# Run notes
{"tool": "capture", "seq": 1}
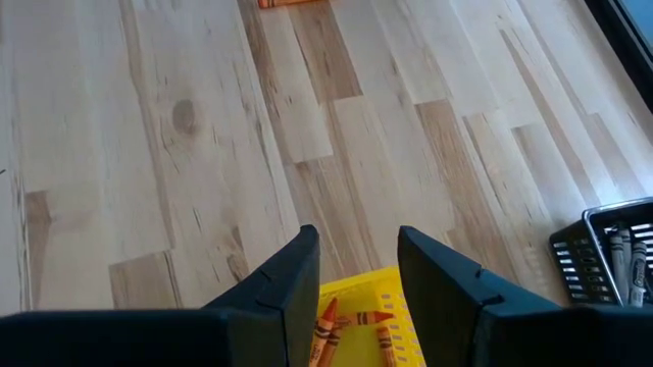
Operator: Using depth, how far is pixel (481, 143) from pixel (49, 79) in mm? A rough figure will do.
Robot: Pixel (481, 143) and pixel (49, 79) sit about 363 mm from each other.
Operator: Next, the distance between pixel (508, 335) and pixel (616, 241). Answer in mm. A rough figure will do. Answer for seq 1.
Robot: Pixel (616, 241) lies at a distance from pixel (508, 335) of about 333 mm.
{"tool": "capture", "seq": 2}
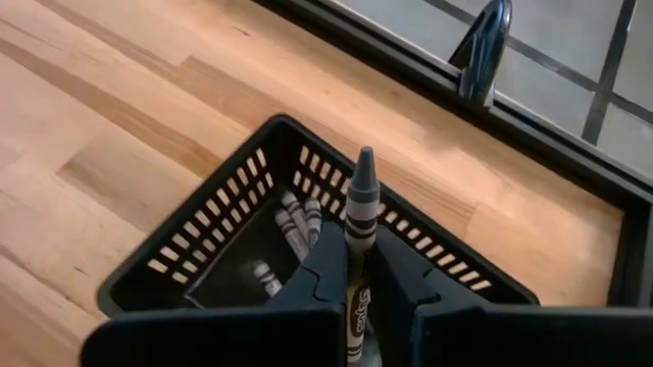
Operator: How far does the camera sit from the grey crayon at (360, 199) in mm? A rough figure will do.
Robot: Relative to the camera, the grey crayon at (360, 199) sits at a depth of 81 mm.
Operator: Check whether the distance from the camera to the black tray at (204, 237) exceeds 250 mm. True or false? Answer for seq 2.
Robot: False
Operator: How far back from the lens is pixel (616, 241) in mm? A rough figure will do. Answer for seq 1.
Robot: Along the camera's viewing axis, pixel (616, 241) is 293 mm out.
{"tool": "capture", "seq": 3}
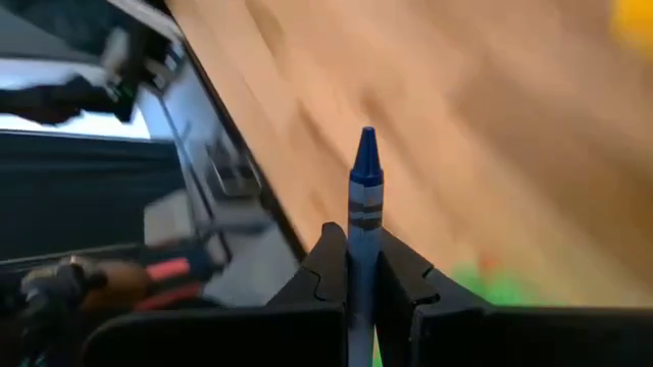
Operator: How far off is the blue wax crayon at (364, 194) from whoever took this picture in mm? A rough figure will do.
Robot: The z-distance from the camera to the blue wax crayon at (364, 194) is 76 mm.
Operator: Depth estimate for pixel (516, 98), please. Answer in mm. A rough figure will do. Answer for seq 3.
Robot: The photo places pixel (516, 98) at a depth of 191 mm.
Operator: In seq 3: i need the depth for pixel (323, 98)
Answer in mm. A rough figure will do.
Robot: The distance from the camera to pixel (323, 98) is 302 mm.
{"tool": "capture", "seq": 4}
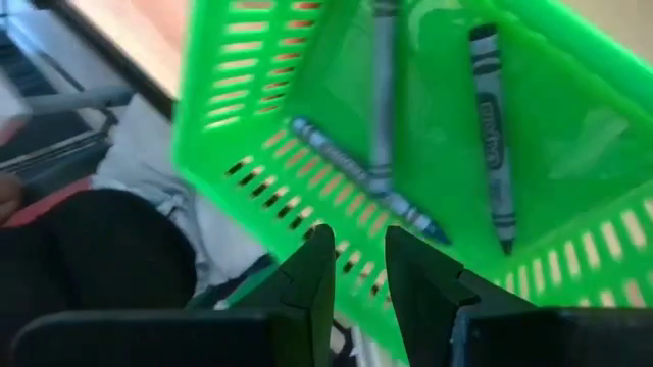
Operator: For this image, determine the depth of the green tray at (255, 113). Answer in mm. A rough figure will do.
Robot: The z-distance from the camera to the green tray at (255, 113) is 146 mm.
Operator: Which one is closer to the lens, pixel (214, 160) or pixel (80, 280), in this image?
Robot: Between pixel (214, 160) and pixel (80, 280), the one closer to the camera is pixel (214, 160).
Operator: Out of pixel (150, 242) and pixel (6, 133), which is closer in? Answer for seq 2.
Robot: Between pixel (150, 242) and pixel (6, 133), the one more in the foreground is pixel (150, 242).
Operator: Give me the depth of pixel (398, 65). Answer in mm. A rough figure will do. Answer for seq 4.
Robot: Pixel (398, 65) sits 127 mm from the camera.
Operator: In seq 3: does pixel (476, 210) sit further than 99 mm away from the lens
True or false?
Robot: True
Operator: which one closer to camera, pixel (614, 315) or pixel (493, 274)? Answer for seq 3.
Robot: Comparing how far pixel (614, 315) and pixel (493, 274) are from the camera, the nearer is pixel (614, 315).
